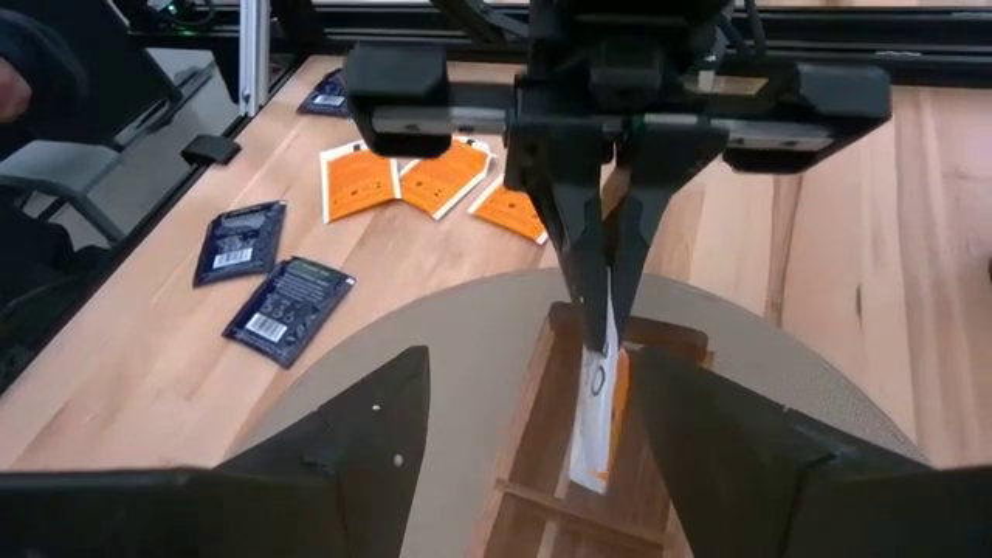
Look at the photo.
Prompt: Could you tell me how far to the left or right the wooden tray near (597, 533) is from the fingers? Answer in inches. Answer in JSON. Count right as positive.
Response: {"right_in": 1.3}

